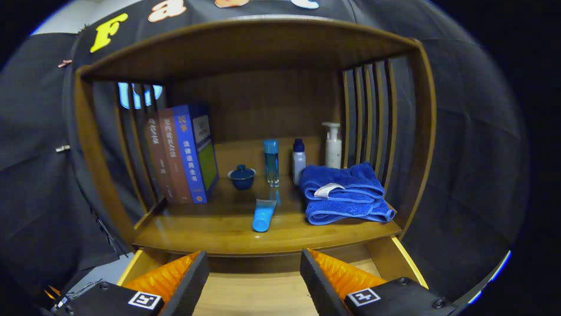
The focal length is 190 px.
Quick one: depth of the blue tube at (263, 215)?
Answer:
The blue tube at (263, 215) sits about 37.2 cm away.
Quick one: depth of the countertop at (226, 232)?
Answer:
The countertop at (226, 232) sits about 33.7 cm away.
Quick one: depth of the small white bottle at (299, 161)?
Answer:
The small white bottle at (299, 161) sits about 50.0 cm away.
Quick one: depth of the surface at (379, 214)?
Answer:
The surface at (379, 214) sits about 33.1 cm away.
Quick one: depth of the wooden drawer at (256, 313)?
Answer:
The wooden drawer at (256, 313) sits about 23.7 cm away.
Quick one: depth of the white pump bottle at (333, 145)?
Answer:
The white pump bottle at (333, 145) sits about 50.9 cm away.
